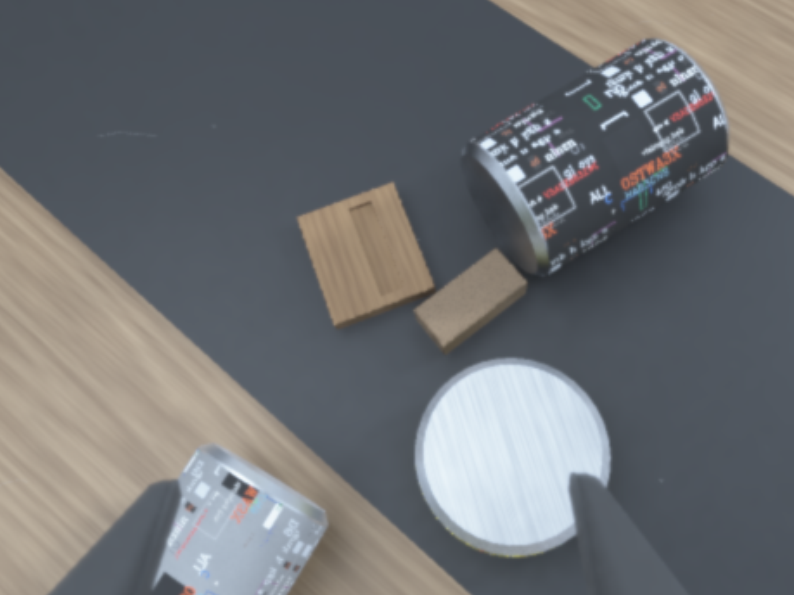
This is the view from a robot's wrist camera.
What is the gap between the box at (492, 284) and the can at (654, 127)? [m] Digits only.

0.003

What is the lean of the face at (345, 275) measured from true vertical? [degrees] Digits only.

90

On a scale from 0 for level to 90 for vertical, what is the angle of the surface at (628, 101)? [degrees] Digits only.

1

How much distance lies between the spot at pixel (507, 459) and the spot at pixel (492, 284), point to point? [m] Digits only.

0.088

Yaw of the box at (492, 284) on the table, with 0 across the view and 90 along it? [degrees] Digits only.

37

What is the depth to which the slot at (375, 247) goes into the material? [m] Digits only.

0.004

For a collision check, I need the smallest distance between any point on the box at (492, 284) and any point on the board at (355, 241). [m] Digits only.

0.005

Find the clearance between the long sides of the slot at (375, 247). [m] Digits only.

0.013

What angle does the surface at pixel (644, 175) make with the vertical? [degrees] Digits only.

38

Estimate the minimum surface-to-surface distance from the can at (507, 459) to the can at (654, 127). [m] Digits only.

0.042

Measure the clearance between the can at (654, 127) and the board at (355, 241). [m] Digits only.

0.035

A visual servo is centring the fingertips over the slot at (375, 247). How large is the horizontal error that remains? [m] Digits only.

0.148

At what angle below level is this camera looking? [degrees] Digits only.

70

